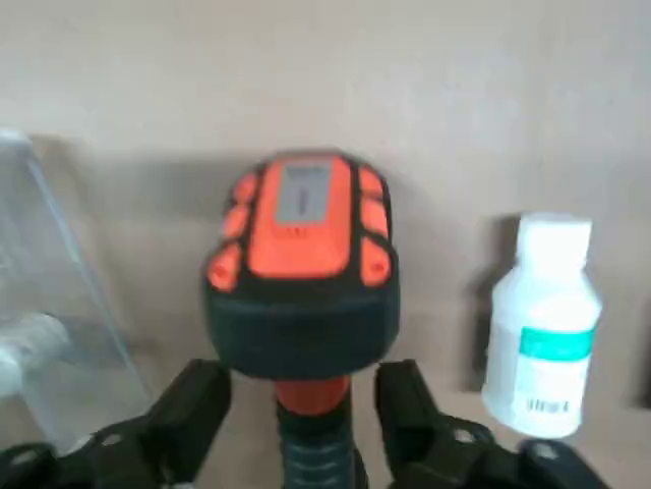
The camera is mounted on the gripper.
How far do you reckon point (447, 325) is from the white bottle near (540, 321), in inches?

2.1 in

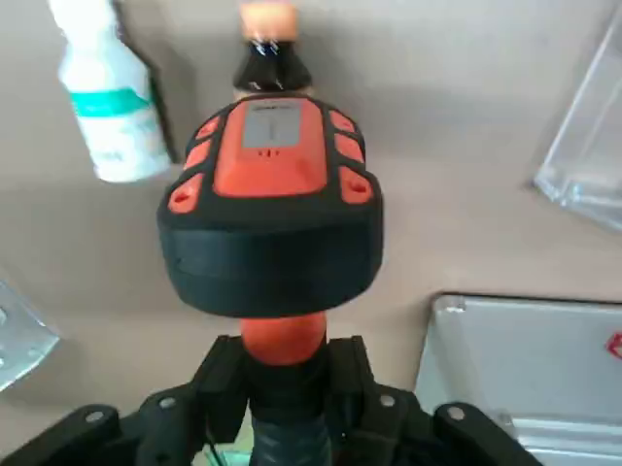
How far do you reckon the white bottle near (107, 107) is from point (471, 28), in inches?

8.1 in

